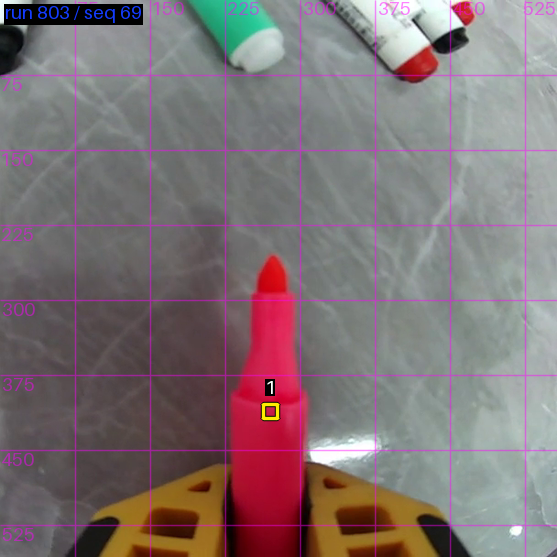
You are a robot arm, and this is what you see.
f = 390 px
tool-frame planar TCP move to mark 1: 0.2 cm to the left; 3.4 cm up
